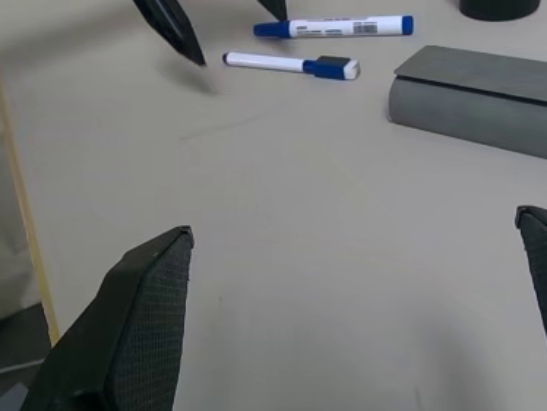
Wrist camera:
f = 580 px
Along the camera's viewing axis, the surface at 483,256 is 23.9 centimeters out.
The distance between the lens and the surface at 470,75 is 29.9 centimeters.
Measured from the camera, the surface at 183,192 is 31.3 centimeters away.
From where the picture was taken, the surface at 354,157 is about 31.1 centimeters away.
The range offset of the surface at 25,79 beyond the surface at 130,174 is 14.2 centimeters.
